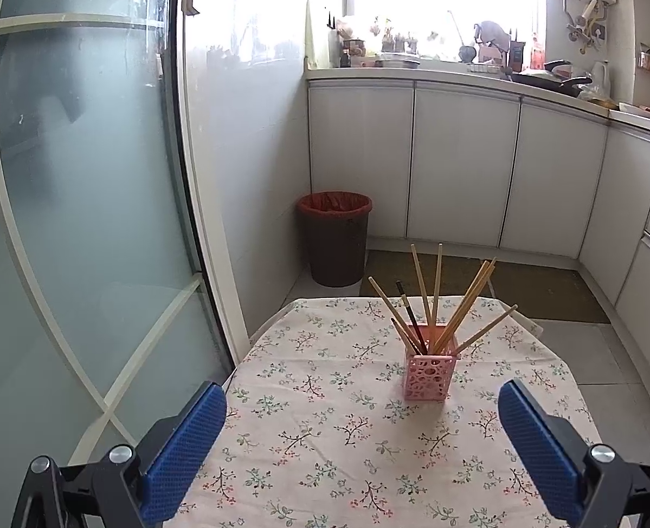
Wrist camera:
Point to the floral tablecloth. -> [343, 457]
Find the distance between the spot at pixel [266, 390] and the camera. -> The scene depth at the spot at pixel [266, 390] is 51.7 cm.
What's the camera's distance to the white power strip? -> I can't tell, because I don't see any white power strip.
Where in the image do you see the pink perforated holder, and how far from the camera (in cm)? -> [430, 376], 44.9 cm
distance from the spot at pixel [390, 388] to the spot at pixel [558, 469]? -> The actual distance between the spot at pixel [390, 388] and the spot at pixel [558, 469] is close to 47.4 cm.
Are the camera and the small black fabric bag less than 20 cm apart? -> This photo doesn't show any small black fabric bag.
